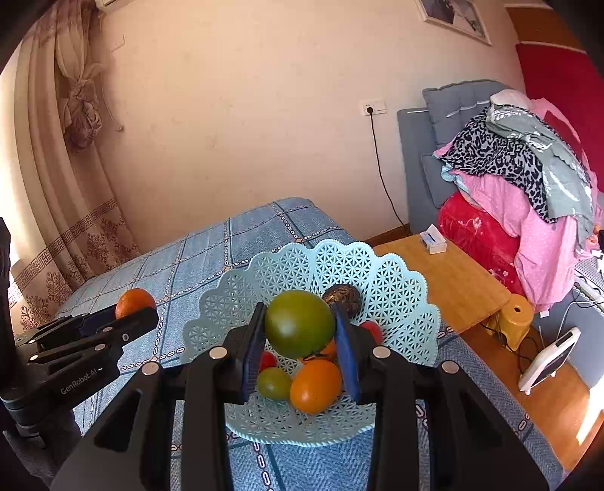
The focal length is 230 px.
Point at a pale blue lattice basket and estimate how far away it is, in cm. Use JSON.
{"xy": [393, 292], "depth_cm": 21.4}
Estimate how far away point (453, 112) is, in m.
1.000
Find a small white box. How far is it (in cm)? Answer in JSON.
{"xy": [433, 239], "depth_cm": 95.4}
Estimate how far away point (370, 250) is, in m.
0.243
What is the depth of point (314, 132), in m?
1.159
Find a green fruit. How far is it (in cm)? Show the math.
Pixel: (298, 321)
Edge pixels: (265, 324), (335, 324)
Span in the image = 335 - 265 = 70 px
Real span: about 3.3 cm
Distance = focal length * real span / span in the image = 230 * 3.3 / 70 = 10.8 cm
